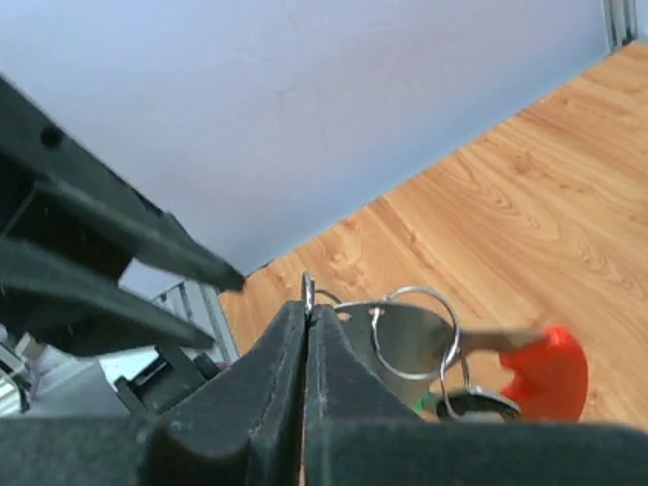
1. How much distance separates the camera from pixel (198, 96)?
It's 75.2cm away.
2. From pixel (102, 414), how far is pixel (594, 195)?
Just about 65.2cm.
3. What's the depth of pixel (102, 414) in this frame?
About 75.7cm from the camera.
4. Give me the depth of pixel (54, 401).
It's 81.5cm away.
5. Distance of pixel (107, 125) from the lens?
That's 73.2cm.
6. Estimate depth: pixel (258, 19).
That's 73.1cm.
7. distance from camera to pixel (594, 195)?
Roughly 68.0cm.
